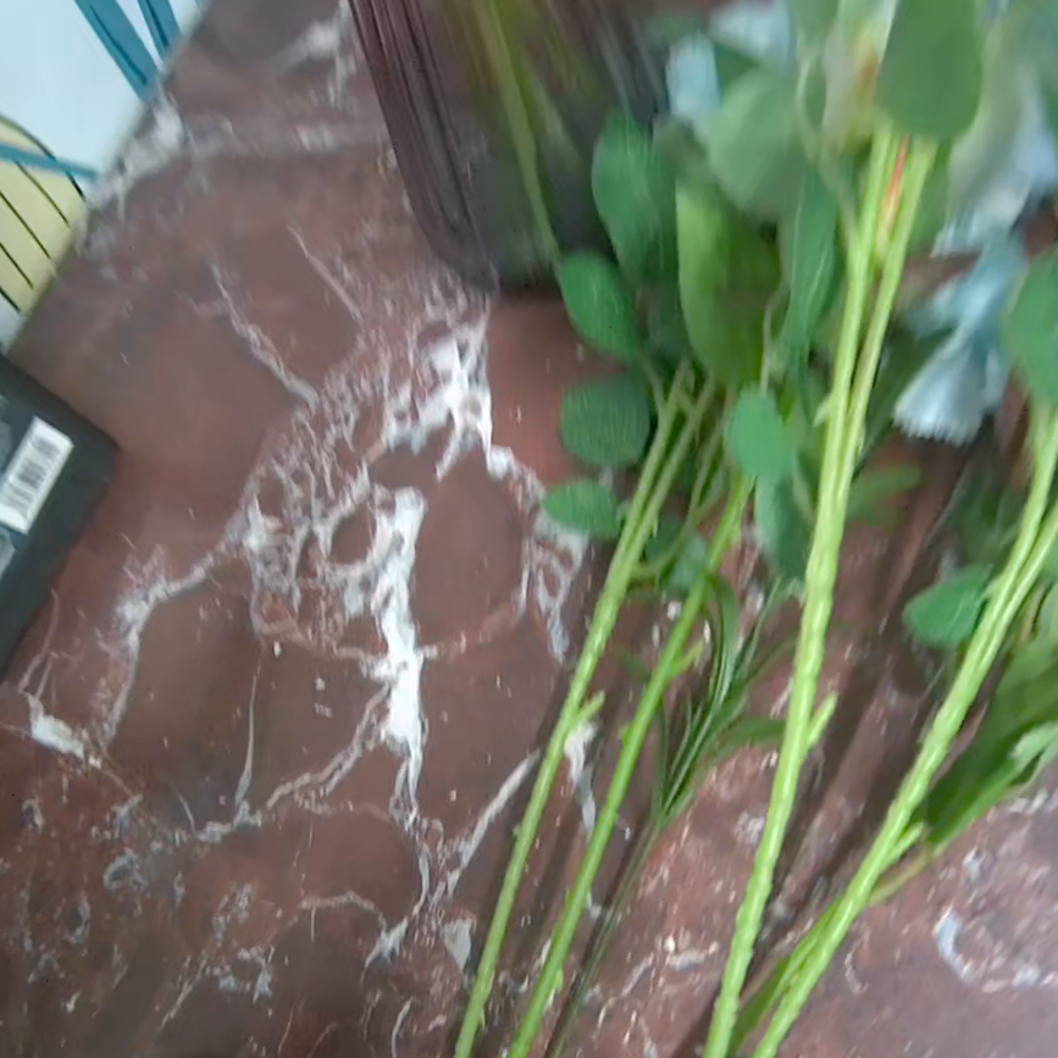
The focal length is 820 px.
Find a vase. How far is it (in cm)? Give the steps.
Pixel: (472, 90)
Opposite edges: (380, 107), (648, 39)
Size in pixels = √((648 - 380)² + (107 - 39)²) = 276 px
True size ≈ 8.7 cm
Depth = focal length · true size / size in pixels = 820 · 8.7 / 276 = 25.8 cm
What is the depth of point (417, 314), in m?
0.351
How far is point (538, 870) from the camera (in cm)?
27.1
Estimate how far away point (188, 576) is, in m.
0.355
